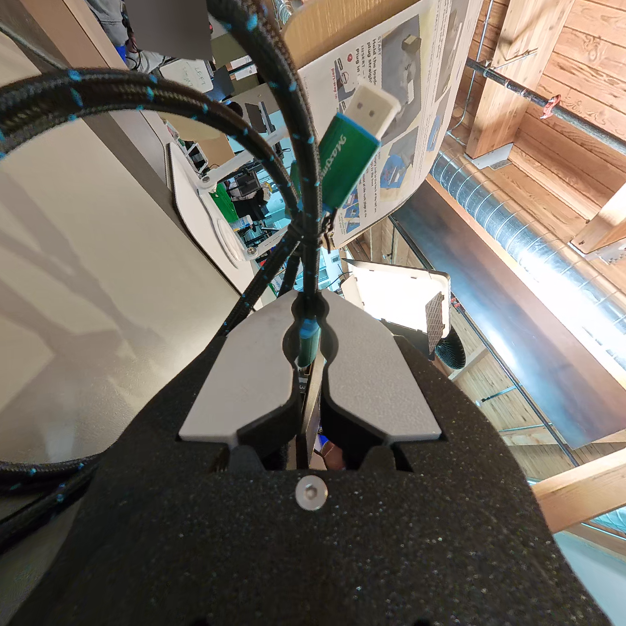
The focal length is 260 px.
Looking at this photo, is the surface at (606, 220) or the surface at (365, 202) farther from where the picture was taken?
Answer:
the surface at (606, 220)
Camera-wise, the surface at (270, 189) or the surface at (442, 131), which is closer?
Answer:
the surface at (442, 131)
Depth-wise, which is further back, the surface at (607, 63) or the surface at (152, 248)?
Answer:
the surface at (607, 63)
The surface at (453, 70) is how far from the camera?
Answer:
approximately 16.8 inches
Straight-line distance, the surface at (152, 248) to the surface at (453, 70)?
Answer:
approximately 21.4 inches
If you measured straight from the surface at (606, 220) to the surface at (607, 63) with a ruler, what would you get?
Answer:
approximately 38.6 inches
